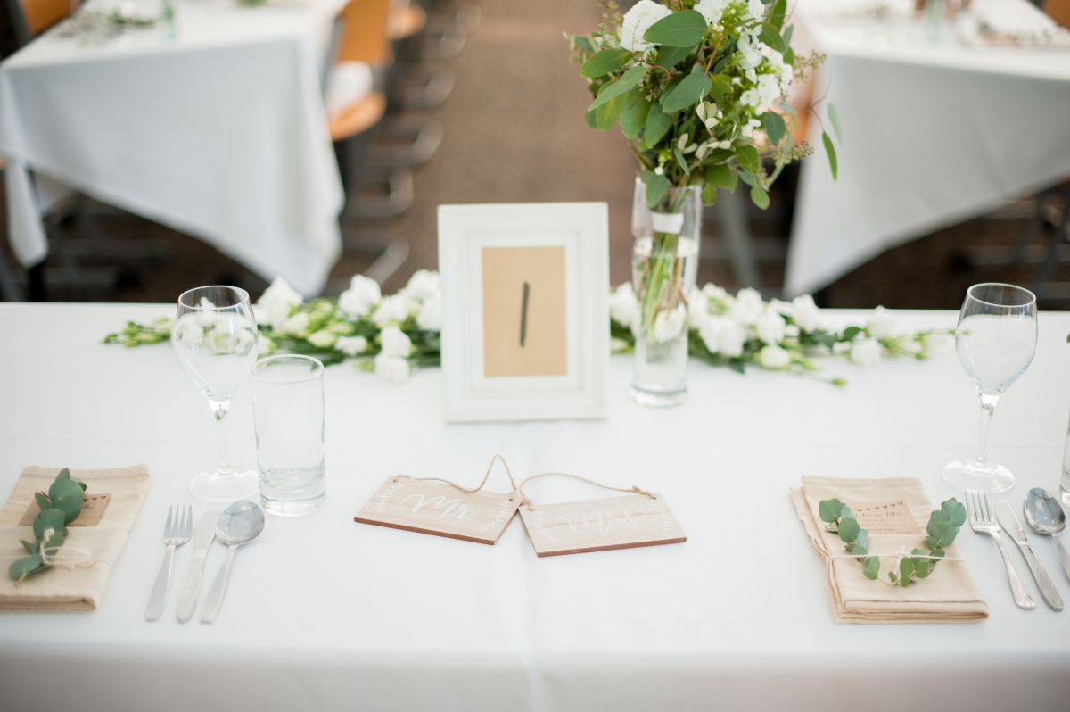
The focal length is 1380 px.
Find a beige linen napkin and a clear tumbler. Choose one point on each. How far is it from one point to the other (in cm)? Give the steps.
Beige linen napkin: at (877, 595), depth ≈ 112.5 cm
Clear tumbler: at (289, 433), depth ≈ 120.9 cm
Difference across the image ≈ 51.2 cm
Depth difference = 120.9 - 112.5 = 8.4 cm
Distance = √(difference across the image² + depth difference²) = √(51.2² + 8.4²) = 51.9 cm
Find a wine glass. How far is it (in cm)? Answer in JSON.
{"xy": [218, 373], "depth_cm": 123.0}
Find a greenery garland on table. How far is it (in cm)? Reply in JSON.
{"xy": [418, 327], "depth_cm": 154.5}
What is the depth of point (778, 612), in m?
1.134
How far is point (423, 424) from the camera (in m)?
1.395
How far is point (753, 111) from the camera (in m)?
1.272
